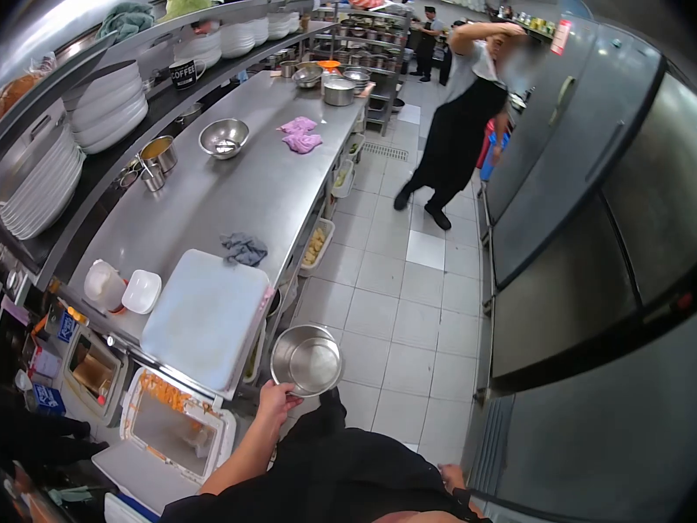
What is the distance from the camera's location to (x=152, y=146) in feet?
3.536

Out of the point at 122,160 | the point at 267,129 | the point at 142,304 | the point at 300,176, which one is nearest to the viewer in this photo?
the point at 122,160

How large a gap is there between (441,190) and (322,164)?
1212mm

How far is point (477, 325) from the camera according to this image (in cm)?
180.0

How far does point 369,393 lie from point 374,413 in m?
0.130

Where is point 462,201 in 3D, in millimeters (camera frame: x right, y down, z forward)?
(1133, -598, 2454)

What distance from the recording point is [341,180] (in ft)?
6.522

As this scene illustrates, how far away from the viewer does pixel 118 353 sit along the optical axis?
0.769 meters

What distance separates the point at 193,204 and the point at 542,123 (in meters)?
2.107

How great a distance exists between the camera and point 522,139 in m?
1.573

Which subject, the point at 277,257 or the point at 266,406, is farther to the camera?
the point at 277,257

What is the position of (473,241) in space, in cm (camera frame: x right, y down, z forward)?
(109.5, -17.5, 217.4)

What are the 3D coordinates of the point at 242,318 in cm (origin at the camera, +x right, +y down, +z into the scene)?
(-31.0, 16.7, 73.1)

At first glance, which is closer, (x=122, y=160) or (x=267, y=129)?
(x=122, y=160)

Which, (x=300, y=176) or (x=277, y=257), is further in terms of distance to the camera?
(x=300, y=176)

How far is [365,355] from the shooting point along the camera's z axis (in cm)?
163.8

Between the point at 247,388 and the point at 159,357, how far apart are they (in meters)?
0.372

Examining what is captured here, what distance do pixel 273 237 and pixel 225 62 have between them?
73.0cm

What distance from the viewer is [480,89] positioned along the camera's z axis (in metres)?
1.146

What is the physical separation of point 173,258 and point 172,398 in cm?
52.4

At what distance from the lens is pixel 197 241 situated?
2.963ft

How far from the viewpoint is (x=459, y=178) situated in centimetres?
187.3

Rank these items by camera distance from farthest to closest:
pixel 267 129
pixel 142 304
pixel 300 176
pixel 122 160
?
1. pixel 267 129
2. pixel 300 176
3. pixel 142 304
4. pixel 122 160
